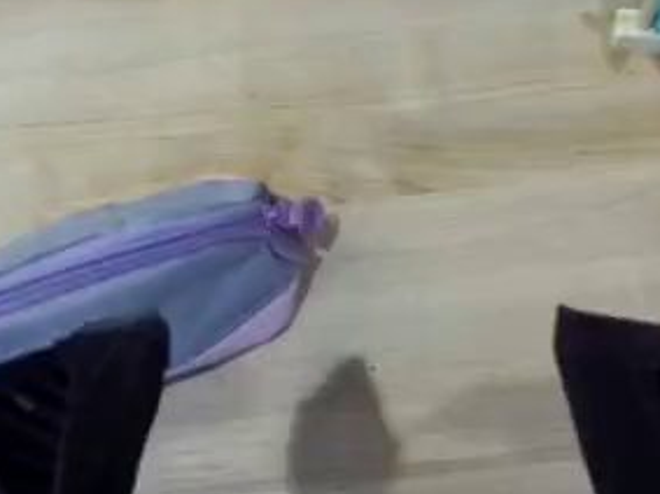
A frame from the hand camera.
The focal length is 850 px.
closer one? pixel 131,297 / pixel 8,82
Pixel 131,297
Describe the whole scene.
A grey-blue and purple zippered pouch lies on a pale, wood-grained surface, running off the left edge of the view. Two black gripper fingers reach in from the lower corners, with a dark shadow between them. A small white and teal object is cut off at the top right corner.
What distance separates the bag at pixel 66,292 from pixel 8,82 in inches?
7.1 inches
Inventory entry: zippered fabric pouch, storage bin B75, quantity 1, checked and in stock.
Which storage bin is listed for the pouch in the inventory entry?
The pouch is listed in storage bin B75.
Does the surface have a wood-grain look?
Yes, it does.
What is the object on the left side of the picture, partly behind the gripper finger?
A zippered fabric pouch
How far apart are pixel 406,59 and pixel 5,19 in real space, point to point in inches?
8.8 inches
